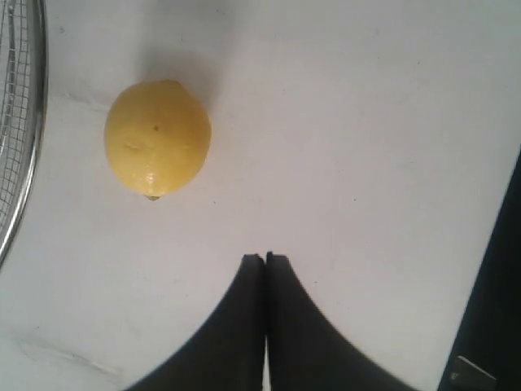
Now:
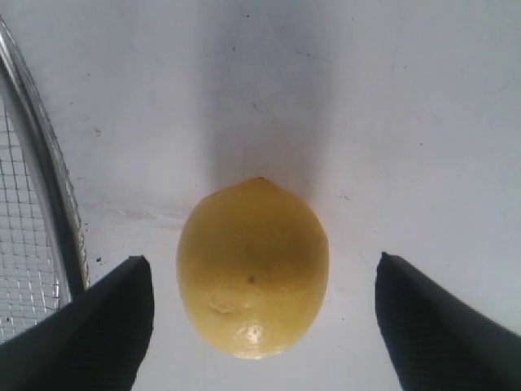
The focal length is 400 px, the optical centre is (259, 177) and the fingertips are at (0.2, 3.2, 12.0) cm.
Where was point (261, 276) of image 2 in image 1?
[163, 129]
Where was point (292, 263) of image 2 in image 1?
[186, 126]
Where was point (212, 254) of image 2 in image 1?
[133, 110]
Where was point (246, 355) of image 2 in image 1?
[142, 184]
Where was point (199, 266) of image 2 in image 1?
[123, 117]
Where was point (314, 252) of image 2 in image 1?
[201, 128]
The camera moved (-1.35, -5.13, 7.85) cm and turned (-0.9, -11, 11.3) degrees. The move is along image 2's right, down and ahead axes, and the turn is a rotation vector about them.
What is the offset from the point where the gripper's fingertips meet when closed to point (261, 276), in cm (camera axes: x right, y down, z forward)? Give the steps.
Match in image 1: (163, 129)
Lens distortion: small
Without the rotation = (163, 129) rotated by (0.9, 11, -11.3) degrees = (233, 136)
Parallax in y = 136 − 276 = -140 px
Pixels from centre = 136 − 177 = -41 px
Depth = (focal length × move down − pixels from centre × move ahead) / parallax = (400 × (-5.13) − (-41) × 7.85) / (-140) = (-2052 − (-321.85)) / (-140) = -1730.15 / (-140) = 12.4 cm
Right of the camera = (x − centre x) × depth / focal length = (261 − 259) × 12.4 / 400 = 0.1 cm
Down from the camera = (y − centre y) × depth / focal length = (276 − 177) × 12.4 / 400 = 3.1 cm
Offset = (right, down, depth) − fingertips = (0.1, 3.1, 12.4) − (0.2, 3.2, 12.0) = (-0.1, -0.1, 0.4) cm
Between the fingers? yes
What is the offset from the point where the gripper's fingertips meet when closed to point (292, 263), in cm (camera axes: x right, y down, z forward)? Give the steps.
Match in image 1: (186, 126)
Lens distortion: small
Without the rotation = (186, 126) rotated by (0.9, 11, -11.3) degrees = (254, 128)
Parallax in y = 128 − 263 = -135 px
Pixels from centre = 128 − 177 = -49 px
Depth = (focal length × move down − pixels from centre × move ahead) / parallax = (400 × (-5.13) − (-49) × 7.85) / (-135) = (-2052 − (-384.65)) / (-135) = -1667.35 / (-135) = 12.4 cm
Right of the camera = (x − centre x) × depth / focal length = (292 − 259) × 12.4 / 400 = 1.0 cm
Down from the camera = (y − centre y) × depth / focal length = (263 − 177) × 12.4 / 400 = 2.7 cm
Offset = (right, down, depth) − fingertips = (1.0, 2.7, 12.4) − (0.2, 3.2, 12.0) = (0.8, -0.5, 0.4) cm
Between the fingers? maybe
